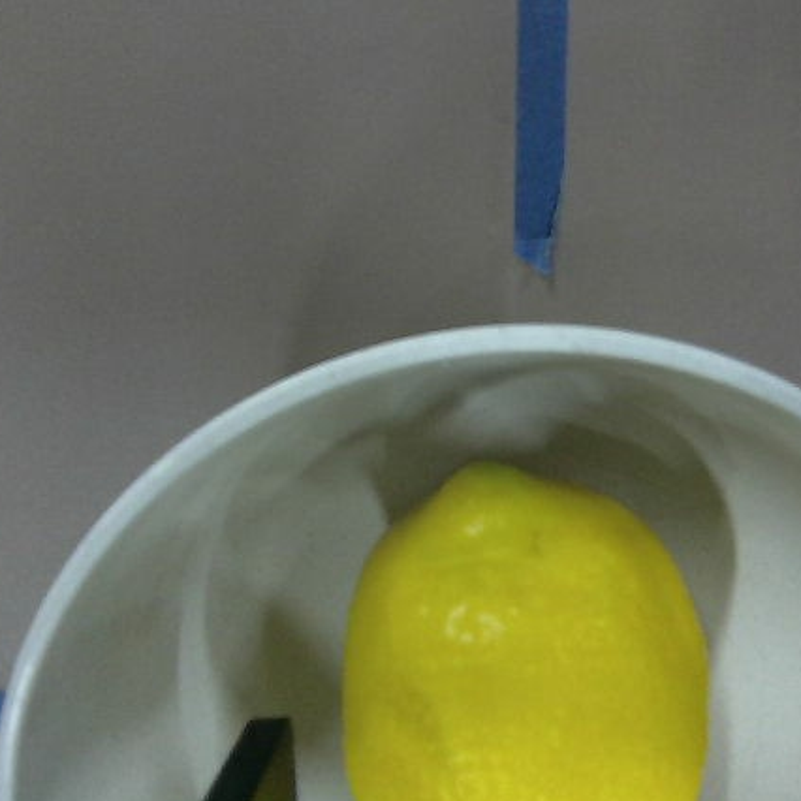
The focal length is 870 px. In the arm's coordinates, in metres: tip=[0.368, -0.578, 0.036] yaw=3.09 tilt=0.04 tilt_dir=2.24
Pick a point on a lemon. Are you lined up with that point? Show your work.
Lemon: at (527, 681)
Going straight down, the gripper lands at: (552, 736)
Offset right in the image: about -0.006 m
Offset up in the image: about 0.018 m
Image right, in the arm's axes = (cos(yaw), sin(yaw)) = (cos(3.09), sin(3.09)) = (-0.999, 0.052)
Image up, in the arm's axes = (-sin(yaw), cos(yaw)) = (-0.052, -0.999)
Move = offset right * image right + offset up * image up = -0.006 * (-0.999, 0.052) + 0.018 * (-0.052, -0.999) = (0.005, -0.018) m
New position = tip + move = (0.368, -0.578) + (0.005, -0.018) = (0.373, -0.596) m
Distance to move = sqrt(0.005^2 + (-0.018)^2) = 0.019 m
Lined up (within 0.02 m)? 0.019 < 0.02, so yes
